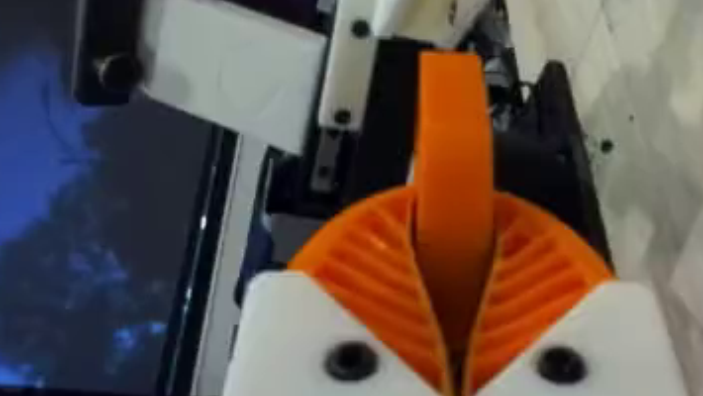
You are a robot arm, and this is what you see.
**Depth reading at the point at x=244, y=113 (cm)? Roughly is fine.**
around 35cm

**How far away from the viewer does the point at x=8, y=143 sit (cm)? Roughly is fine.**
around 253cm

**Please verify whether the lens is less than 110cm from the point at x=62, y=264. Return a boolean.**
false

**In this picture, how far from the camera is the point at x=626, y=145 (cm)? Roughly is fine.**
around 43cm

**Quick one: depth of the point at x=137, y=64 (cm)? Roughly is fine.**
around 36cm

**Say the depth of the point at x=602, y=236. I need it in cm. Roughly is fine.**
around 44cm

